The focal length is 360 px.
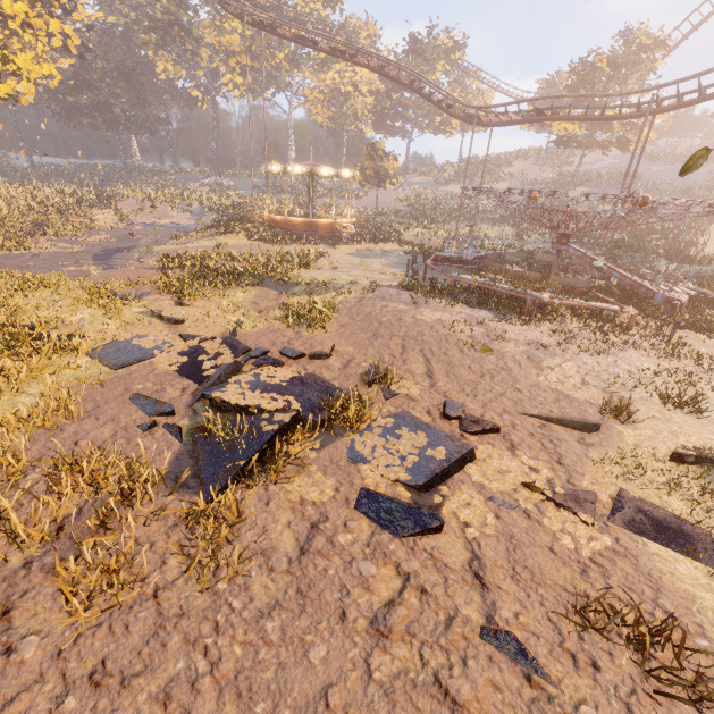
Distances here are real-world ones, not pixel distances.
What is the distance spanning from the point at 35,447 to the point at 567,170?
71003 millimetres

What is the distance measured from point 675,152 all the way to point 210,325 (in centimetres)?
8181

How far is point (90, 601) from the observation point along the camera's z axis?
3529 millimetres

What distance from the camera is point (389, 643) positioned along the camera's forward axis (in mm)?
3530

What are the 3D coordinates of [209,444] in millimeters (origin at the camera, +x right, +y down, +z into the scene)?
(-2330, 1377, 5731)

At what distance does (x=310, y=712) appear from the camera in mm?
3025

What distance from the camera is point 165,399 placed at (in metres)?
7.07

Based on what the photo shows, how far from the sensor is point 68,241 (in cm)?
2309

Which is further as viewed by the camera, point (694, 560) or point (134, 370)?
point (134, 370)

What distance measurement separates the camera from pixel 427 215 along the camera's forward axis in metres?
40.1

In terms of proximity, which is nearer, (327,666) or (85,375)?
(327,666)

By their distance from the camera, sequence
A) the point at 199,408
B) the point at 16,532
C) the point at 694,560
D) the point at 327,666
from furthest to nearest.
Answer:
the point at 199,408 > the point at 694,560 > the point at 16,532 > the point at 327,666

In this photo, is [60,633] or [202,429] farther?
[202,429]

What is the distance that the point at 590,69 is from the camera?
35.7 meters

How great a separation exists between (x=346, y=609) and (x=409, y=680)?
82 centimetres

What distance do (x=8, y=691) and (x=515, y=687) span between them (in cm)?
432

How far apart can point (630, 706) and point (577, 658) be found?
45 cm

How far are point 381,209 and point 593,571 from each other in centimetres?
4651

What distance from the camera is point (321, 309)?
1192 cm

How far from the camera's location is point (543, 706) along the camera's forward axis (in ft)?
10.4

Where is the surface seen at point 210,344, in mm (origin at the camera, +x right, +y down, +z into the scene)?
(-3815, -330, 9441)

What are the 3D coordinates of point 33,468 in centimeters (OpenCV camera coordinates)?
(-446, 153, 500)

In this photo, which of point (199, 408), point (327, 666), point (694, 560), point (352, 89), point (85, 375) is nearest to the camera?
point (327, 666)
